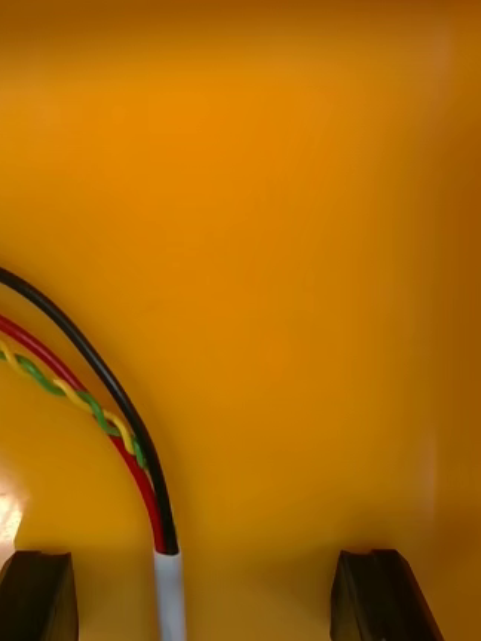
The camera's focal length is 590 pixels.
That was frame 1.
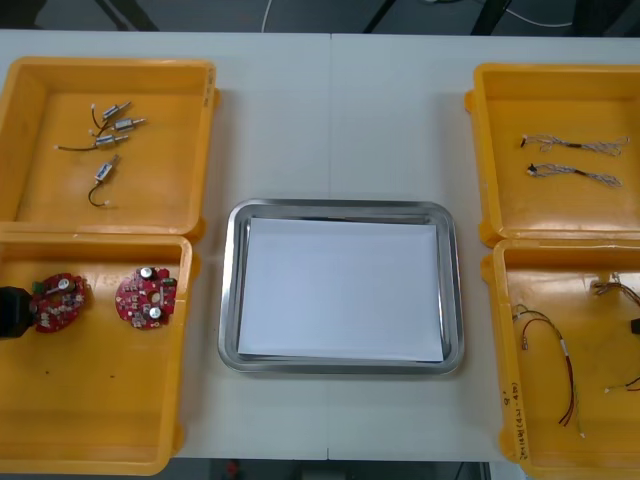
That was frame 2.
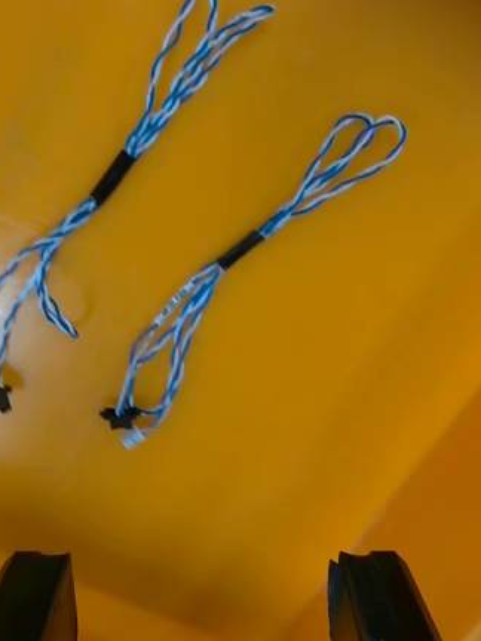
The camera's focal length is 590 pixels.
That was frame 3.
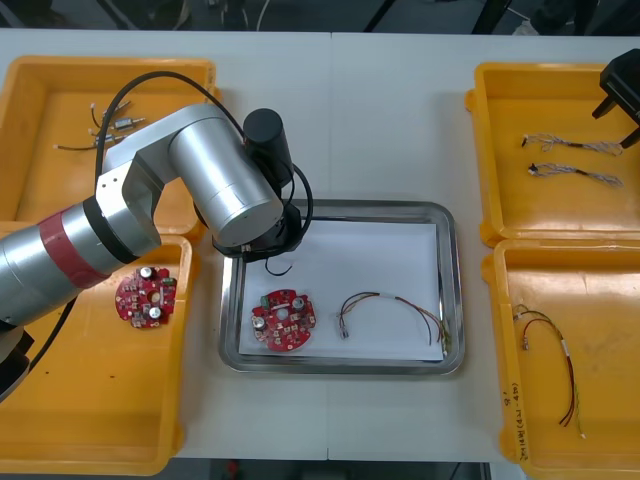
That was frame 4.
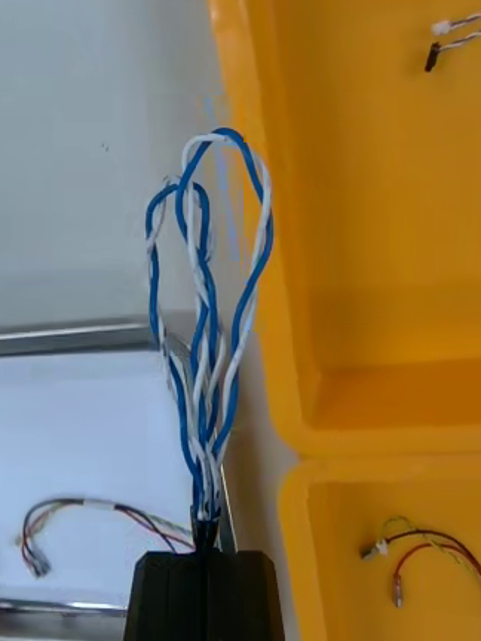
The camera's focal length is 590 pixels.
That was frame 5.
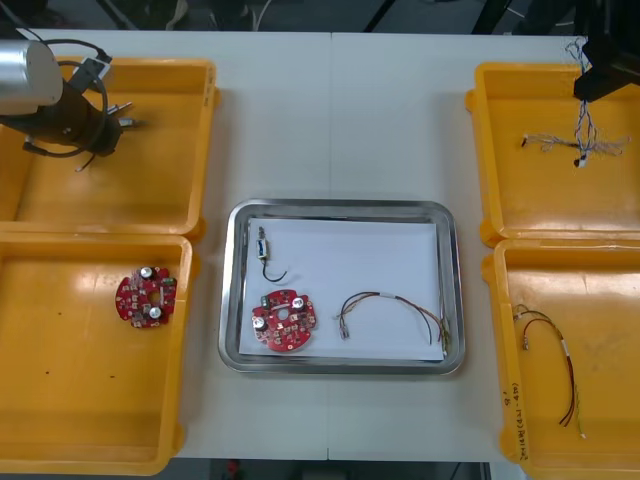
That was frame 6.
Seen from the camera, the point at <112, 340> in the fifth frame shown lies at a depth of 381 mm.
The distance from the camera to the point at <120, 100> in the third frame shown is 187 mm.
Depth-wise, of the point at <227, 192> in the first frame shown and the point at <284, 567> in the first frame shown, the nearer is the point at <227, 192> in the first frame shown.
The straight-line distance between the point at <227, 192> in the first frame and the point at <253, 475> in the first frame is 47 mm.
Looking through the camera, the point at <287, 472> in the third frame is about 252 mm away.
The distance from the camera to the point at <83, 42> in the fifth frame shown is 322 mm.
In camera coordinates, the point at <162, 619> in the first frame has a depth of 102 mm.
